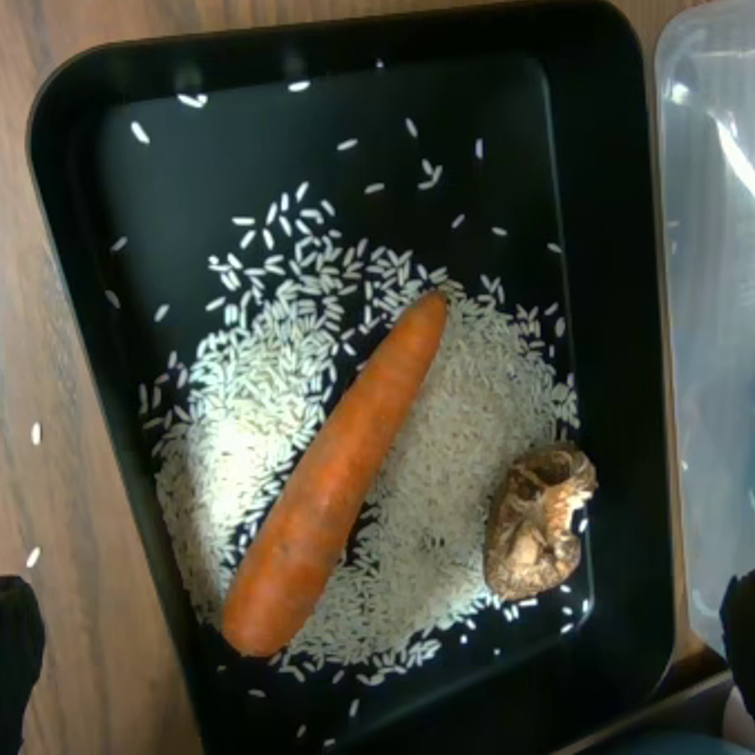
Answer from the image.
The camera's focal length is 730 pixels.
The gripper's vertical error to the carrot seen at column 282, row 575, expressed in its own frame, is 9.5 centimeters down.
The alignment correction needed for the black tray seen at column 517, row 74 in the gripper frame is 4.7 centimeters to the right and 4.8 centimeters up.
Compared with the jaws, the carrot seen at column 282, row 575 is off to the left.
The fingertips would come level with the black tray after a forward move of 20.5 centimeters.
